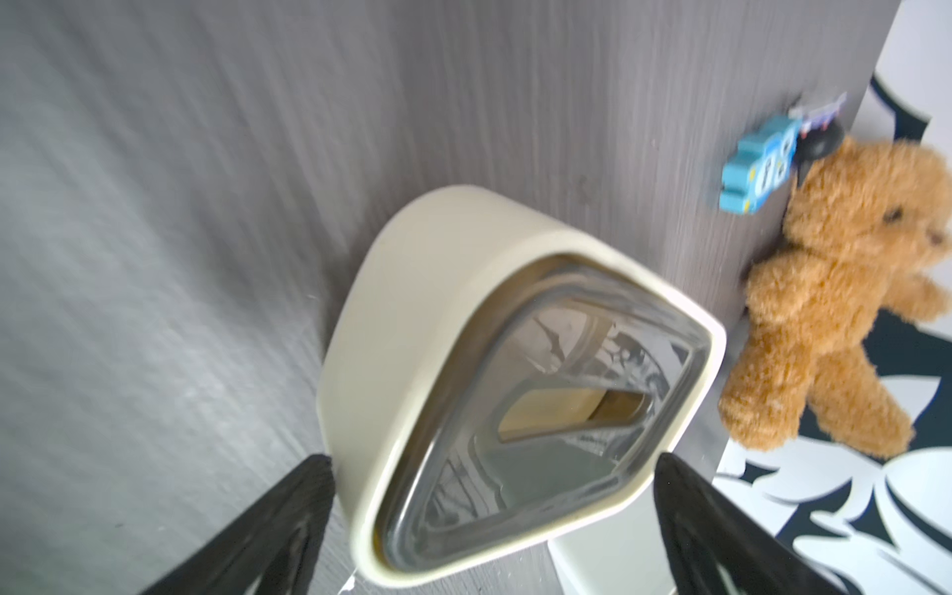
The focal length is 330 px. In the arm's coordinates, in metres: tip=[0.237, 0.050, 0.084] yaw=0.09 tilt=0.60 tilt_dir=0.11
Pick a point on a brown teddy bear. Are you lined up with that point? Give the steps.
Brown teddy bear: pixel (870, 207)
Spot straight below the gripper: (393, 343)
Gap right in the picture ≈ 0.412 m
Gap up in the picture ≈ 0.015 m
Picture right, in the arm's axes = (cos(yaw), sin(yaw)) = (cos(0.09), sin(0.09)) = (0.996, 0.090)
Picture up, in the arm's axes = (-sin(yaw), cos(yaw)) = (-0.090, 0.996)
Move = gap right · picture right + gap up · picture up = 0.412 · (0.996, 0.090) + 0.015 · (-0.090, 0.996) = (0.409, 0.052) m
New position = tip + move = (0.237, 0.050) + (0.409, 0.052) = (0.646, 0.102) m
Distance to move = √(0.409² + 0.052²) = 0.412 m
Lined up (within 0.02 m)? 0.412 ≥ 0.02, so no
